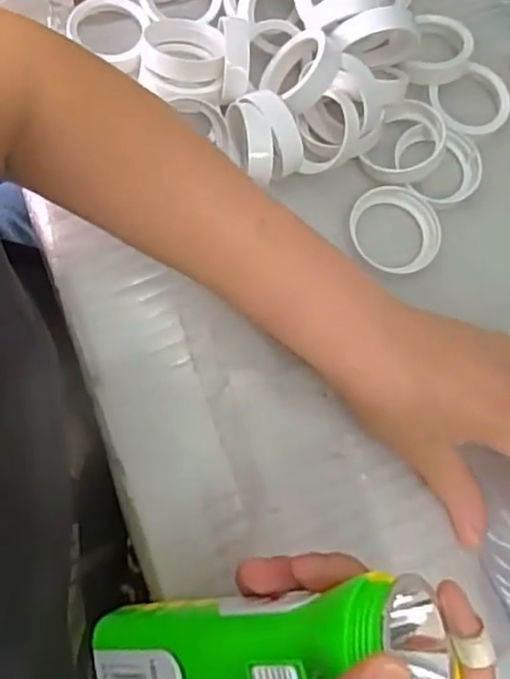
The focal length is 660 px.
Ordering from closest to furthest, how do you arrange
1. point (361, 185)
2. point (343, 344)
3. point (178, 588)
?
point (343, 344)
point (178, 588)
point (361, 185)

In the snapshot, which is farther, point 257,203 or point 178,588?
point 178,588

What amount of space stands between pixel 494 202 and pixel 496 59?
9.7 cm

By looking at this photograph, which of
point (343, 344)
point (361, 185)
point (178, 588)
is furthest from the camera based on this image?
point (361, 185)

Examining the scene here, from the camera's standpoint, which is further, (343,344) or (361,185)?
(361,185)

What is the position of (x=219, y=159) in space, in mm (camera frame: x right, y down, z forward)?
(-17, -88, 311)

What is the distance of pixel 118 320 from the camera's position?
366 mm

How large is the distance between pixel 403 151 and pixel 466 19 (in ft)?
0.34

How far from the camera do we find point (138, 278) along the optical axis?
36.7cm

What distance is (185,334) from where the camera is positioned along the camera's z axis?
14.49 inches

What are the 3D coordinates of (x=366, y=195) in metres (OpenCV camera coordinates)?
(0.065, -0.086, 0.383)

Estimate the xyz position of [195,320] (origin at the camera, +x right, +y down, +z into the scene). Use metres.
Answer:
(-0.033, -0.013, 0.370)

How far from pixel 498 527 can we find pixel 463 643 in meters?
0.11

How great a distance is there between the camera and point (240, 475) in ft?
1.19

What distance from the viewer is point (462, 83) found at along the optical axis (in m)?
0.41

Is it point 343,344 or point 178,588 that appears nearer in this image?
point 343,344

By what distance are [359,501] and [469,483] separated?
2.17 inches

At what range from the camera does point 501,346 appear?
13.51 inches

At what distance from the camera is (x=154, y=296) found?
0.37 metres

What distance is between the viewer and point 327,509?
0.37m

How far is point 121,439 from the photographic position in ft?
1.18

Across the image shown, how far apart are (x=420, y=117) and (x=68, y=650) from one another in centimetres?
32.3

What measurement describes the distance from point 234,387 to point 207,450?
3.4 cm
